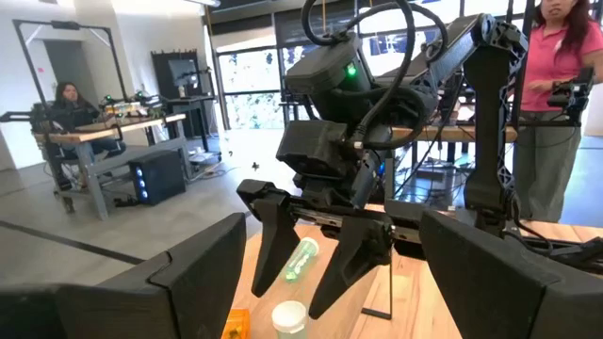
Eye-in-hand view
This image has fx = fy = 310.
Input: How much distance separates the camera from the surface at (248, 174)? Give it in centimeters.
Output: 382.6 centimeters
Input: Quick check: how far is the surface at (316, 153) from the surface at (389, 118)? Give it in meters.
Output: 0.122 meters
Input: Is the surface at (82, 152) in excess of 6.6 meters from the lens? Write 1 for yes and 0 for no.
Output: 0
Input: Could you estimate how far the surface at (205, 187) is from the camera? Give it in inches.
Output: 137.6 inches
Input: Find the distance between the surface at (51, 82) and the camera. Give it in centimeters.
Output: 323.1 centimeters
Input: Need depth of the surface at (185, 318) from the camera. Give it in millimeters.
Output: 65 millimeters
